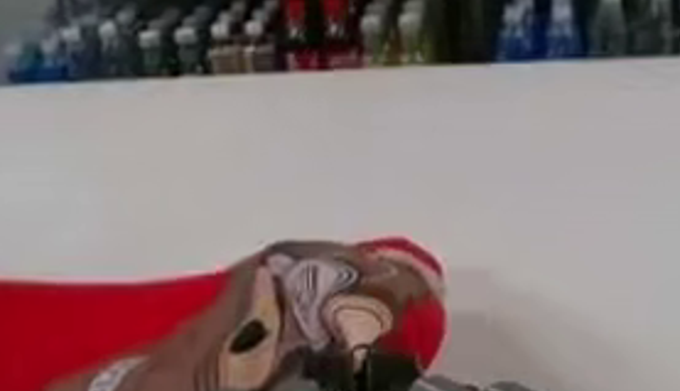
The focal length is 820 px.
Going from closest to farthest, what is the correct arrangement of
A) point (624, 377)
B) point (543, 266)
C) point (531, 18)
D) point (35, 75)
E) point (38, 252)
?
point (624, 377) < point (543, 266) < point (38, 252) < point (531, 18) < point (35, 75)

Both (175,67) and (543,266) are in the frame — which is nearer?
(543,266)

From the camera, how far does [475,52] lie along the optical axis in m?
1.390

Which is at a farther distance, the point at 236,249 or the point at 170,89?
the point at 170,89

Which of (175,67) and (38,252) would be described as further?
(175,67)

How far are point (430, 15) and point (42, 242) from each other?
1.108 meters

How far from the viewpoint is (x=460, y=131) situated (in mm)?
562

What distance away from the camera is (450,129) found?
0.564m

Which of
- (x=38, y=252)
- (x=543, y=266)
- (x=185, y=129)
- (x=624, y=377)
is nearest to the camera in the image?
(x=624, y=377)

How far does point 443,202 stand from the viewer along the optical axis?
0.487 metres

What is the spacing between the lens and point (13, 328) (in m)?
0.441

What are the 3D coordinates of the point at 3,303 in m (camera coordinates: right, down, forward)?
(-0.187, 0.061, 0.460)

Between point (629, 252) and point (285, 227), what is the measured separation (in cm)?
19.6

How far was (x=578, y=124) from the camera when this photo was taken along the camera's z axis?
54.6 cm

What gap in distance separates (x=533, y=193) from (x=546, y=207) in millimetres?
17

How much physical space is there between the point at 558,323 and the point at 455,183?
14.3 centimetres

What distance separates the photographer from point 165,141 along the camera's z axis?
61.2cm

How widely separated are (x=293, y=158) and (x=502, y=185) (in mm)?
147

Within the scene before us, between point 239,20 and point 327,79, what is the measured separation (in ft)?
3.254

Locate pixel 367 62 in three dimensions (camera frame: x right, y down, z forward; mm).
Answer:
(51, -241, 1510)

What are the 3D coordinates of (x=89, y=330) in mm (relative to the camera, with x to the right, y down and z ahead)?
(-131, 71, 430)

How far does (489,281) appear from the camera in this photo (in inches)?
16.35

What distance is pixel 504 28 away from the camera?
4.713 ft
